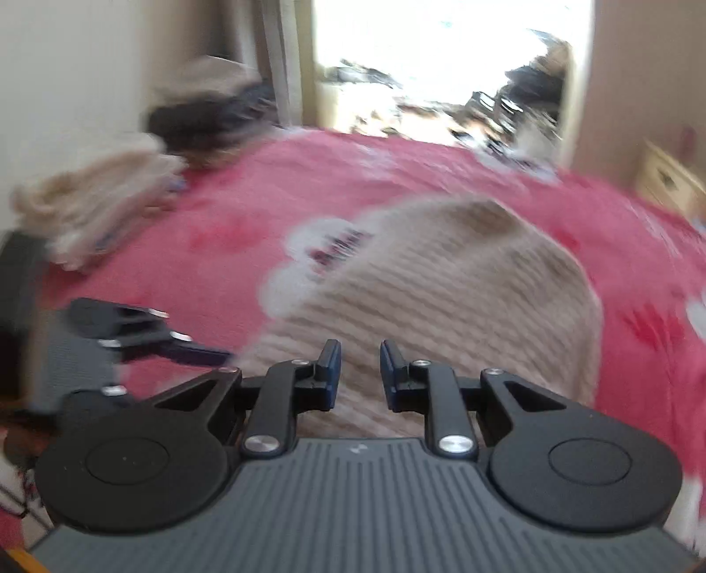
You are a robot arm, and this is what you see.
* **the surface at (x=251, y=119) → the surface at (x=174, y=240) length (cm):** 31.8
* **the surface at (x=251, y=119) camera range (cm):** 60.0
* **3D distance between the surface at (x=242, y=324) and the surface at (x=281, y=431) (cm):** 28.1
